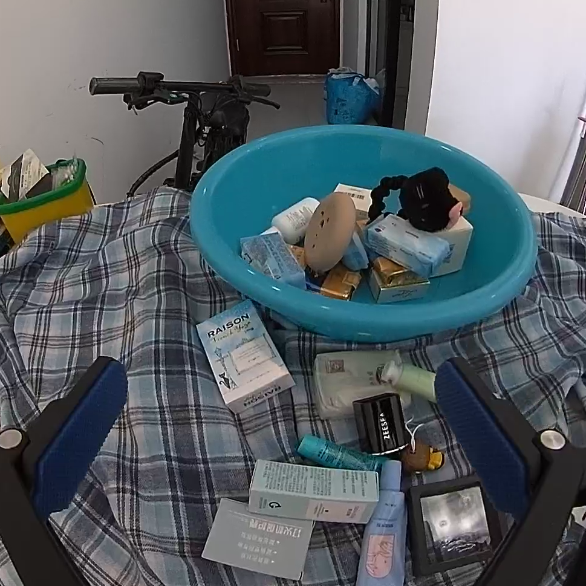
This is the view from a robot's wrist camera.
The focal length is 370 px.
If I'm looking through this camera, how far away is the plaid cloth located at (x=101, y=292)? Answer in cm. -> In camera coordinates, the plaid cloth located at (x=101, y=292) has a depth of 38.9 centimeters.
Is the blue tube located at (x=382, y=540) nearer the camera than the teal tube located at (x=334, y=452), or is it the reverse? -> For the blue tube located at (x=382, y=540) versus the teal tube located at (x=334, y=452), closer to the camera is the blue tube.
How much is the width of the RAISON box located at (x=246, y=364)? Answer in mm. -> The real-world width of the RAISON box located at (x=246, y=364) is close to 55 millimeters.
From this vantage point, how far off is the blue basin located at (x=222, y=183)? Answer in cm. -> From where the picture was taken, the blue basin located at (x=222, y=183) is about 39.0 centimeters away.
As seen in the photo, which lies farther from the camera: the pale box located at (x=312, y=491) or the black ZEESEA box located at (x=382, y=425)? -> Checking the pale box located at (x=312, y=491) against the black ZEESEA box located at (x=382, y=425), the farther from the camera turns out to be the black ZEESEA box.
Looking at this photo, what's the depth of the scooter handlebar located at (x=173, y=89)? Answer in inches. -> In camera coordinates, the scooter handlebar located at (x=173, y=89) has a depth of 28.1 inches.
